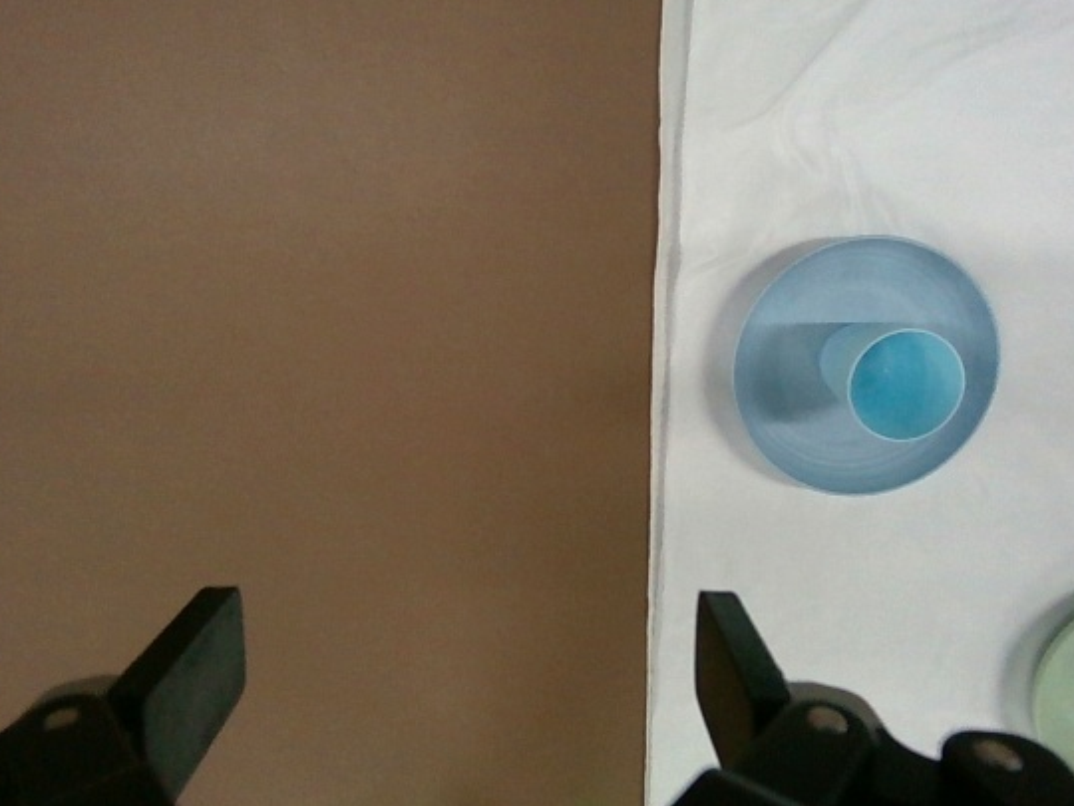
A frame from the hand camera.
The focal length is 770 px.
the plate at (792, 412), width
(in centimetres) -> Close to 19.9 centimetres.
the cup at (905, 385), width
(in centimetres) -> Close to 9.9 centimetres.
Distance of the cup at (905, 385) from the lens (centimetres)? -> Roughly 54.1 centimetres from the viewpoint.
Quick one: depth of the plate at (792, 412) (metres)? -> Looks like 0.590 metres.
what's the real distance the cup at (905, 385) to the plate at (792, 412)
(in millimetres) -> Straight line: 83 millimetres.
